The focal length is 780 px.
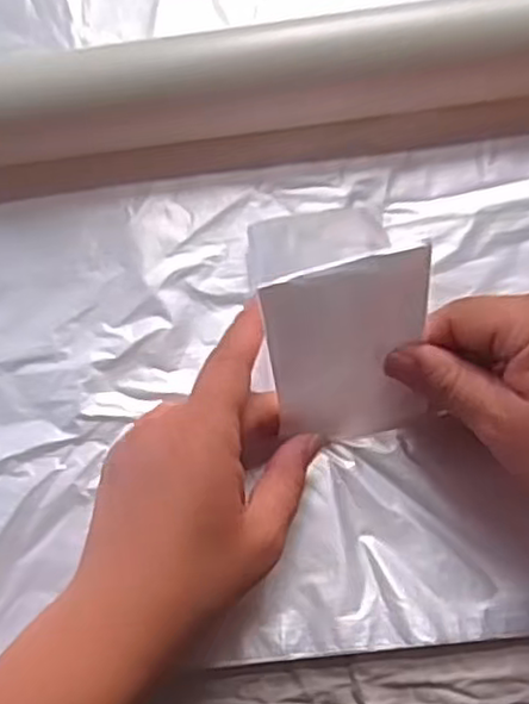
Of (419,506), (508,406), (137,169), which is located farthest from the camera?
(137,169)

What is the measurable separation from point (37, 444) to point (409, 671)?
18.2 centimetres

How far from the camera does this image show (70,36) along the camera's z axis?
1.235 ft

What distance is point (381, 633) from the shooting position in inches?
11.97

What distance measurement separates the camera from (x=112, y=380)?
1.096 feet

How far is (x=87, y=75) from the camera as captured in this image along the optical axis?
361 mm

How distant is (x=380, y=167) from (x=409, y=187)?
0.02 m

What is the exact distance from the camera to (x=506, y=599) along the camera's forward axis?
31.3 centimetres

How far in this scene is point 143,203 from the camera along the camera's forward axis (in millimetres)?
357

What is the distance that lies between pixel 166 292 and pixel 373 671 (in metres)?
0.18

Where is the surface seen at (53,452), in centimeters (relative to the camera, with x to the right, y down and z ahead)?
(-9.0, 4.3, 32.5)

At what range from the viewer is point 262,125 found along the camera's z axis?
1.248 feet

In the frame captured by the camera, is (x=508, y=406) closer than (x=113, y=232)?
Yes

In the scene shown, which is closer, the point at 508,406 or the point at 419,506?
the point at 508,406

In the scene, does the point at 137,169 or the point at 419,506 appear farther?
the point at 137,169

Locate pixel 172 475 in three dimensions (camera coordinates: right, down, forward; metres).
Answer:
(-0.032, 0.043, 0.263)

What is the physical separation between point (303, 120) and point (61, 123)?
10.7 centimetres

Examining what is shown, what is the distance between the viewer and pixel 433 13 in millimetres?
369

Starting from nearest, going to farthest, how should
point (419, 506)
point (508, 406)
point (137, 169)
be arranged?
1. point (508, 406)
2. point (419, 506)
3. point (137, 169)

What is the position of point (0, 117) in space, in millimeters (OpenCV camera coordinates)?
(-113, -97, 349)

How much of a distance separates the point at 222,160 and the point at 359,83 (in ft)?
0.22

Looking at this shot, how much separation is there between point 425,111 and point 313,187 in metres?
0.06

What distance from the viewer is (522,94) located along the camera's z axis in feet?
1.22
